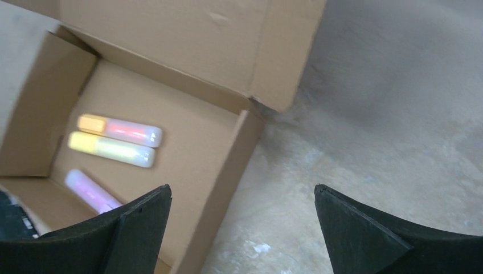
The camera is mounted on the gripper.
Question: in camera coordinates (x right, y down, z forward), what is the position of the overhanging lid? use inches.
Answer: [-0.3, -2.9, 7.4]

